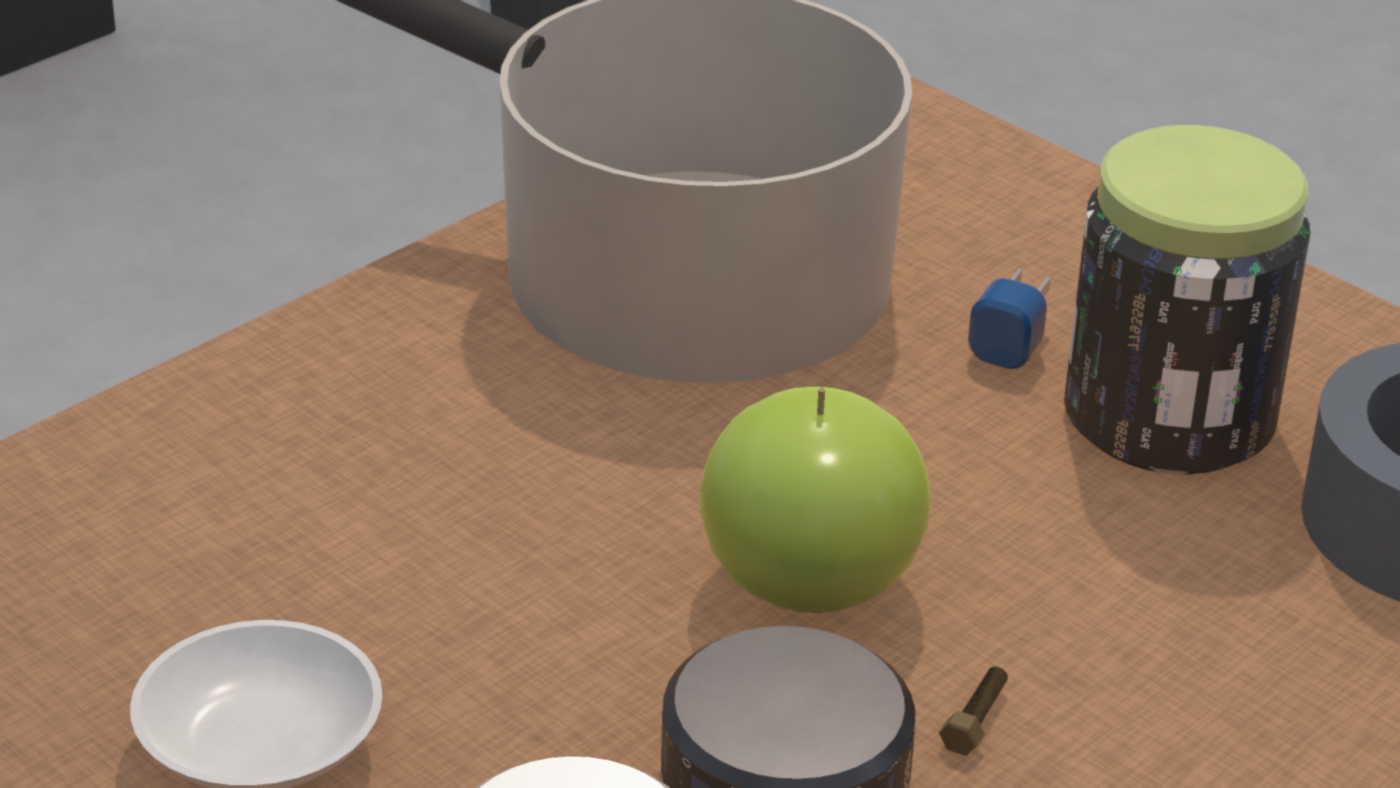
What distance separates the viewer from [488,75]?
327.9cm

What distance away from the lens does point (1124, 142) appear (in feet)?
3.653

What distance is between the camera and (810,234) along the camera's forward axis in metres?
1.146

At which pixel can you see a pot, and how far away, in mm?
[691, 119], 1290 mm

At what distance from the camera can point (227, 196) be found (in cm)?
304.9

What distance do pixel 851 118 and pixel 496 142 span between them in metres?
1.931

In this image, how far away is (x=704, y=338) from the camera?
116.2cm

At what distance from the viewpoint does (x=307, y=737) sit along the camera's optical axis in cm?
98.8

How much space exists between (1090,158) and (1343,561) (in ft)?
6.932

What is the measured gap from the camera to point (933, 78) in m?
3.301

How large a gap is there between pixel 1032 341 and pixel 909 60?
218.8 centimetres

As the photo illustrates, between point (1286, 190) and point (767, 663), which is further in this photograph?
point (1286, 190)

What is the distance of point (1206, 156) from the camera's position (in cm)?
110.6

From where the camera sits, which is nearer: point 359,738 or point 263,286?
point 359,738

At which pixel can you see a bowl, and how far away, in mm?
(256, 704), 1001 mm

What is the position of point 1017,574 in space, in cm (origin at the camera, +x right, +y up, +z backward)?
(11.9, -6.8, -107.8)

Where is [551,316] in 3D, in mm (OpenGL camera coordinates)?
(-61, 32, -1189)

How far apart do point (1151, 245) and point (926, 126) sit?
0.291 meters

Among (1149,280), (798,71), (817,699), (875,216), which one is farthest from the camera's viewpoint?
(798,71)
